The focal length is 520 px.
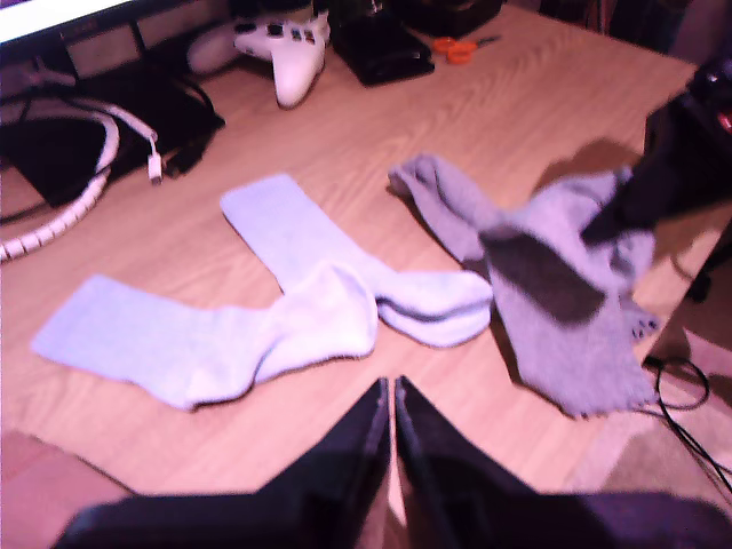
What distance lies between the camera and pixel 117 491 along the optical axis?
27.2 cm

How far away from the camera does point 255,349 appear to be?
329mm

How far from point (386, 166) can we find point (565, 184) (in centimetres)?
22.1

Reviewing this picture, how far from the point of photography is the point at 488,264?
35.5 centimetres

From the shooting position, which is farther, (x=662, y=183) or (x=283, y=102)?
(x=283, y=102)

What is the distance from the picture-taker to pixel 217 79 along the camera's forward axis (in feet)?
1.944

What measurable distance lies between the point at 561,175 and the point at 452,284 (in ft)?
0.684

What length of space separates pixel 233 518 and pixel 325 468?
33 mm

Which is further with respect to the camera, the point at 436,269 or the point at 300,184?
the point at 300,184

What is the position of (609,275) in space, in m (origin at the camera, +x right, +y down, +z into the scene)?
(0.132, -0.003, 0.291)

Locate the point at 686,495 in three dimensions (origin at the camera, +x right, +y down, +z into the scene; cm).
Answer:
(63.8, 43.8, 105.7)

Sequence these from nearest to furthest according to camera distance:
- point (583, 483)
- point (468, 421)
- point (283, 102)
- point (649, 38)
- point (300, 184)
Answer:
point (468, 421), point (300, 184), point (283, 102), point (583, 483), point (649, 38)

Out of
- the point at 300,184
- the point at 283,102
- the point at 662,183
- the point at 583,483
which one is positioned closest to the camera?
the point at 662,183

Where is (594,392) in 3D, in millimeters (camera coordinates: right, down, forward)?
(140, 72, 331)

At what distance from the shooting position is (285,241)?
41.7cm

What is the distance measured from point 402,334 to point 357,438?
0.886 ft

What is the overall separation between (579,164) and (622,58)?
0.227 metres

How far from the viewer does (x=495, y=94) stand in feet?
1.872

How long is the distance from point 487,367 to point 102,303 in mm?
278

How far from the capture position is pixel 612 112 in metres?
0.547

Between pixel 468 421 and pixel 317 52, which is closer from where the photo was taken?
pixel 468 421

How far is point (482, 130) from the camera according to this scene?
52.7cm

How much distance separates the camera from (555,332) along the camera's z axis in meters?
0.348
